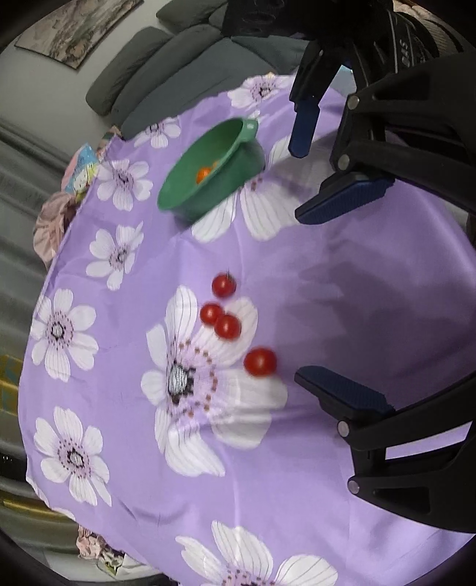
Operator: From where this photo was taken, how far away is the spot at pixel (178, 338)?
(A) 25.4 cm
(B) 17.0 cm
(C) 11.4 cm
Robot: (A) 25.4 cm
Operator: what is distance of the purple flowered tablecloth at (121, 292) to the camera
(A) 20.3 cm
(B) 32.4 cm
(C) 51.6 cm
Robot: (C) 51.6 cm
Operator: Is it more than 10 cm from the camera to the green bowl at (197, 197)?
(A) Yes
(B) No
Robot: (A) Yes
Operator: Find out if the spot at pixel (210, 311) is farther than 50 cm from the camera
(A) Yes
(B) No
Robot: (B) No
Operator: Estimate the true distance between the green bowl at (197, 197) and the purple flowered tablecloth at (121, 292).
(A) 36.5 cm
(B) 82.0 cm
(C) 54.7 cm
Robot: (A) 36.5 cm
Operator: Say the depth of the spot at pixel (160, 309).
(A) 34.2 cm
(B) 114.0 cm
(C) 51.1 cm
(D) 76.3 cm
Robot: (A) 34.2 cm
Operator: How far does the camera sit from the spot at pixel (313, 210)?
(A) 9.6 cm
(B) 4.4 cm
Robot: (A) 9.6 cm
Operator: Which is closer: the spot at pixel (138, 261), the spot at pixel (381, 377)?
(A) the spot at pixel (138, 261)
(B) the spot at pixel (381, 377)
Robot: (B) the spot at pixel (381, 377)
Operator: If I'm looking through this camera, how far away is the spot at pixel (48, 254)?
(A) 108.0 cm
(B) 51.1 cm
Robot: (B) 51.1 cm
